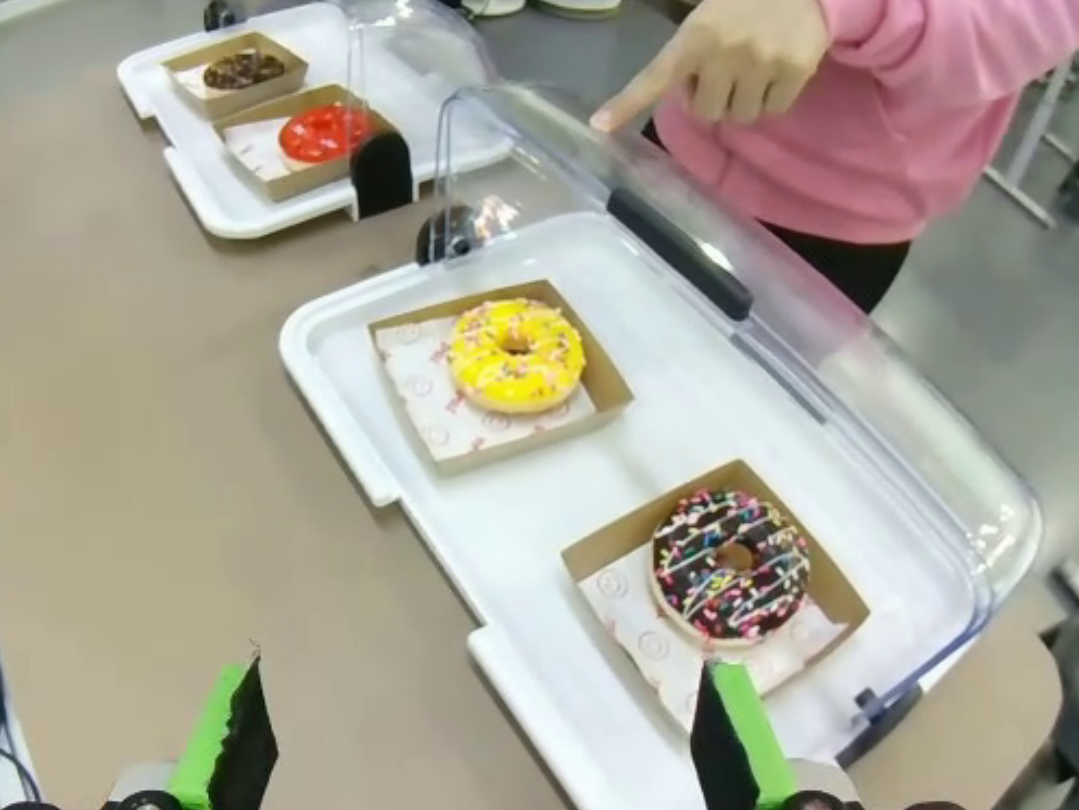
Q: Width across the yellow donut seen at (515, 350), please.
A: about 9 cm
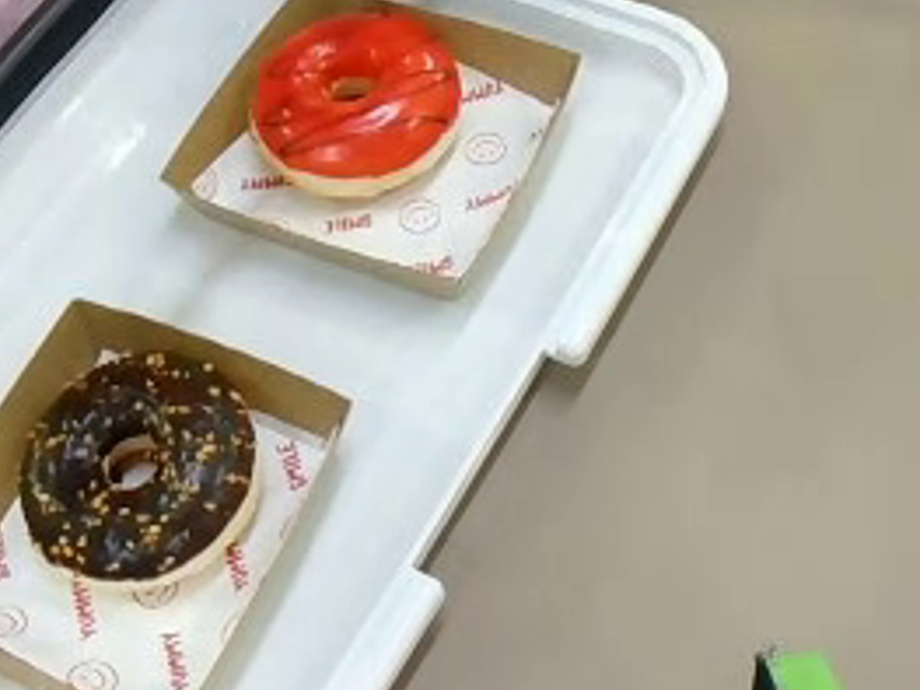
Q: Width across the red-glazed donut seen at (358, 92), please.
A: about 9 cm
